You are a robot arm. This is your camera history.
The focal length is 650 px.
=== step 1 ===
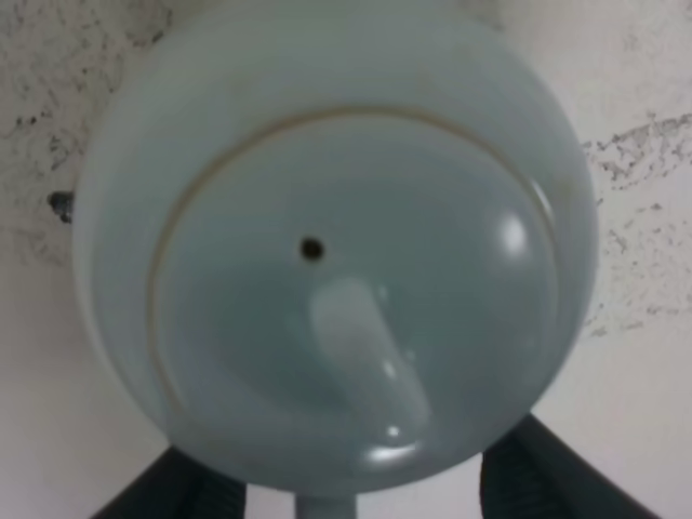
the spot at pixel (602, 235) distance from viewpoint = 160 mm
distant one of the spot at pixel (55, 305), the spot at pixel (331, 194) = the spot at pixel (55, 305)
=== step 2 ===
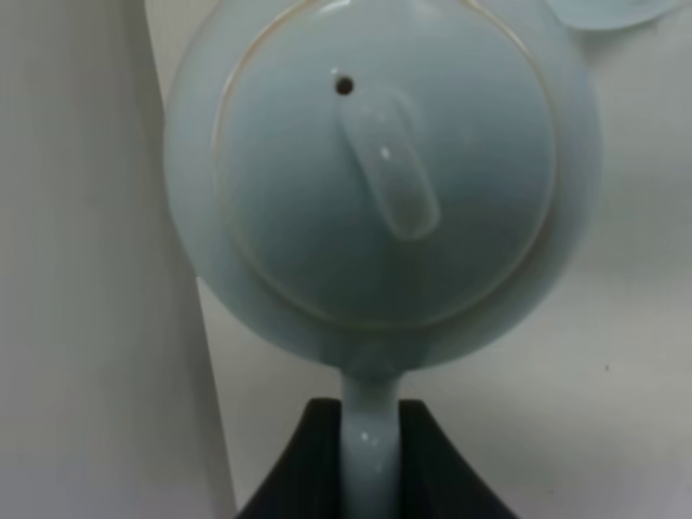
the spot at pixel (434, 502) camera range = 86 mm
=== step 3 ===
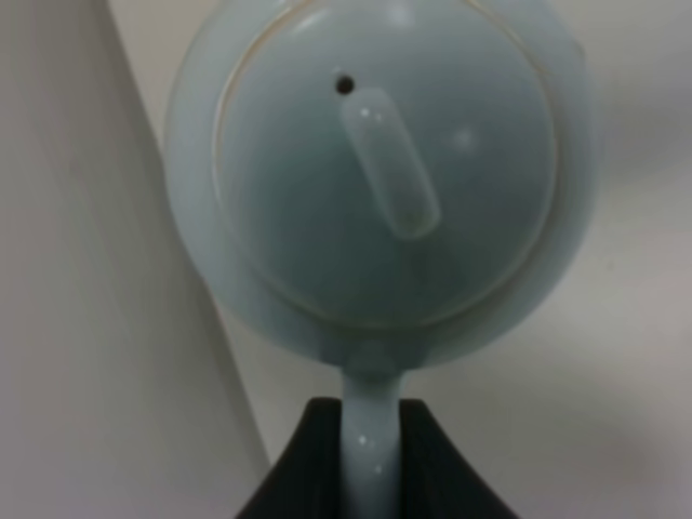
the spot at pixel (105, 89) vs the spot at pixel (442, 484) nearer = the spot at pixel (442, 484)
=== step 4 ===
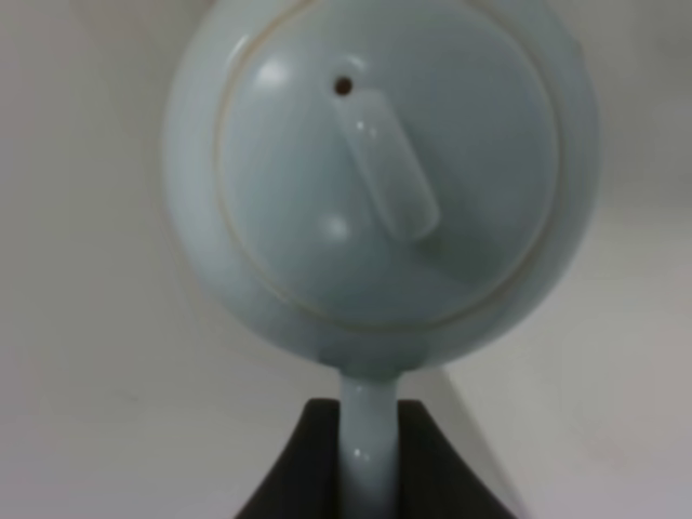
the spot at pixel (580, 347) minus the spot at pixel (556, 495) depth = -63 mm
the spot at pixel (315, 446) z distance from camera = 100 mm
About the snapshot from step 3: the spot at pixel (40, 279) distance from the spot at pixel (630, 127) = 248 mm
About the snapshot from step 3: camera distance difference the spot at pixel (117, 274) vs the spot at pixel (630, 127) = 134 mm
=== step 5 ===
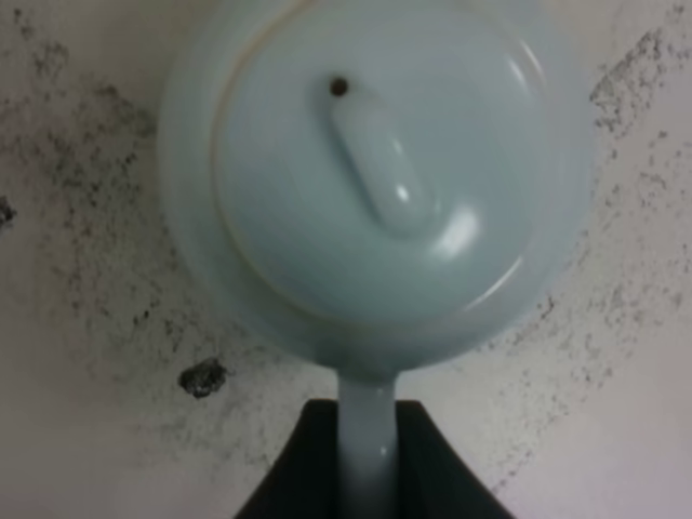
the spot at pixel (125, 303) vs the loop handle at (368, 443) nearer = the loop handle at (368, 443)
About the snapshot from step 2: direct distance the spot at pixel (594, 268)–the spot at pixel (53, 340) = 230 mm
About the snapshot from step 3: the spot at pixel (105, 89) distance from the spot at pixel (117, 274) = 87 mm
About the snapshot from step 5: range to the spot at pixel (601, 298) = 177 mm
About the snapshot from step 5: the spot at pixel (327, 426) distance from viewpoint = 107 mm
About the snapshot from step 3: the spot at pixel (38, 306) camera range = 292 mm
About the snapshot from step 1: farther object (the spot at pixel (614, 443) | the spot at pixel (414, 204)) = the spot at pixel (614, 443)
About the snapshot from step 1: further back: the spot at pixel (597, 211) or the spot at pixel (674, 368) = the spot at pixel (674, 368)
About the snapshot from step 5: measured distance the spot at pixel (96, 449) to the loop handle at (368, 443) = 99 mm
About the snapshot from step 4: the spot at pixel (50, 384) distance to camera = 306 mm
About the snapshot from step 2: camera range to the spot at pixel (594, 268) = 198 mm
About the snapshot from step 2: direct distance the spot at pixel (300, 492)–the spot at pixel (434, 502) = 18 mm
